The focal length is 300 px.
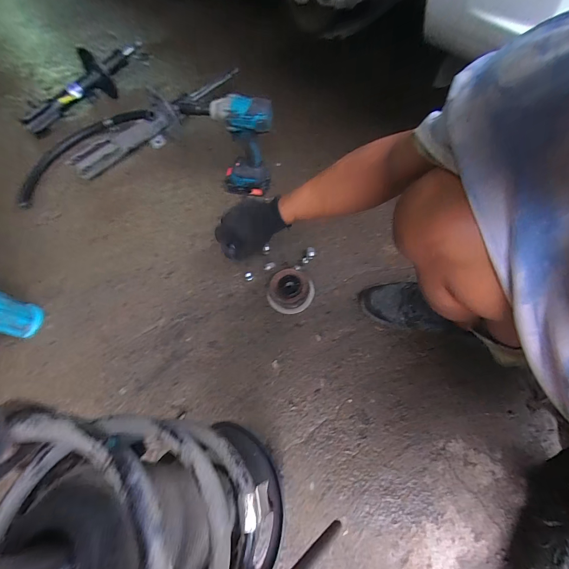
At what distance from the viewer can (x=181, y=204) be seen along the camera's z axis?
804 millimetres

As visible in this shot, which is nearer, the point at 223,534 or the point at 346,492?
the point at 223,534

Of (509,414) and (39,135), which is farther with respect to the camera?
(39,135)

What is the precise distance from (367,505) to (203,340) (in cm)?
42.1

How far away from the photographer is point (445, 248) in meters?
0.256

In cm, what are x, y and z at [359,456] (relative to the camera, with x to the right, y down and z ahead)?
(13.3, 30.3, 52.6)

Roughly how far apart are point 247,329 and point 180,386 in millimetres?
170

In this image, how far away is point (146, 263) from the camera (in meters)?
0.738

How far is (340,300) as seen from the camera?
670mm

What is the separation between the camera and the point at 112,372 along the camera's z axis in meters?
0.612

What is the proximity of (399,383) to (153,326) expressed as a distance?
0.521m

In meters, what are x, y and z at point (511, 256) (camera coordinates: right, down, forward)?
(0.179, -0.022, 0.235)

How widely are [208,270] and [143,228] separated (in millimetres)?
221

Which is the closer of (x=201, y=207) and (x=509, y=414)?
(x=509, y=414)

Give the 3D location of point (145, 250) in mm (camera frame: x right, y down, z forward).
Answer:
(-342, -84, 754)

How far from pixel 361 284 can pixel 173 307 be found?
42.5 cm

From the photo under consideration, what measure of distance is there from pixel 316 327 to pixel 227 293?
0.708 ft

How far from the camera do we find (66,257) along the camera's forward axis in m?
0.740

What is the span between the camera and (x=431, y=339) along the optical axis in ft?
2.026

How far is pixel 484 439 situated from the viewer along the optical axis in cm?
52.8

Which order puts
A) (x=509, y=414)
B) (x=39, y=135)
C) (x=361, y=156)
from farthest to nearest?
(x=39, y=135) > (x=509, y=414) > (x=361, y=156)

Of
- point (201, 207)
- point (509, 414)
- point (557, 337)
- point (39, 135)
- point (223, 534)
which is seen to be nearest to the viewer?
point (223, 534)

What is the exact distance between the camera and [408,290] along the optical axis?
61.2 centimetres
